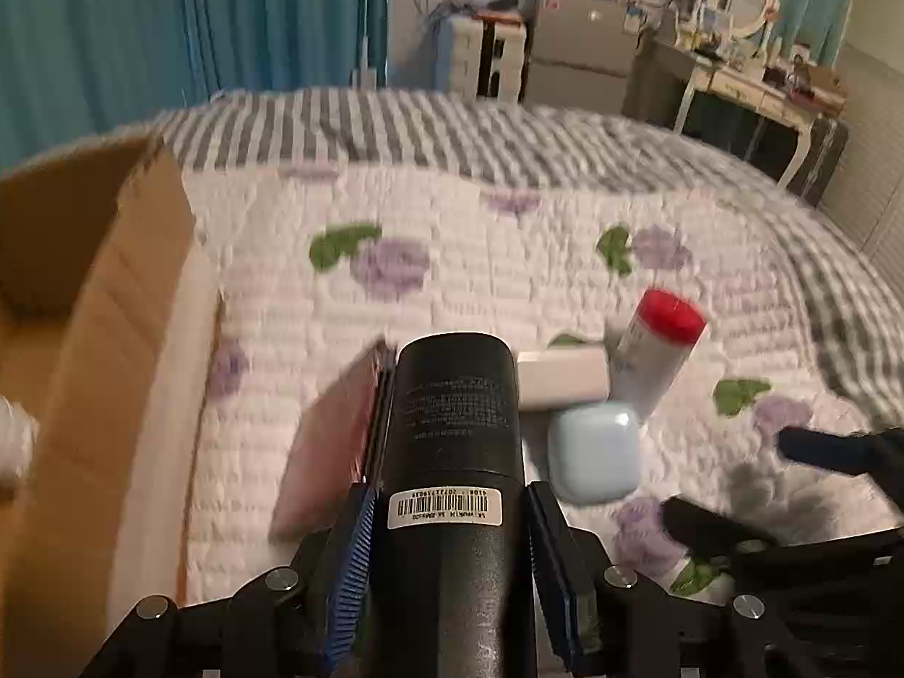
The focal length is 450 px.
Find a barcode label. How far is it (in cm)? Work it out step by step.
Location: (426, 505)
Edge pixels: (389, 508), (501, 504)
Size in pixels = √((501 - 389)² + (508 - 504)²) = 112 px
Real size ≈ 2.9 cm
Distance = focal length · real size / size in pixels = 450 · 2.9 / 112 = 11.7 cm
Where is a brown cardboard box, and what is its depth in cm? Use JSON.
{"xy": [81, 270], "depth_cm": 18.5}
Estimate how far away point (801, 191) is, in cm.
152.0
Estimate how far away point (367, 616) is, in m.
0.10
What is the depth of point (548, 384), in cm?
20.0
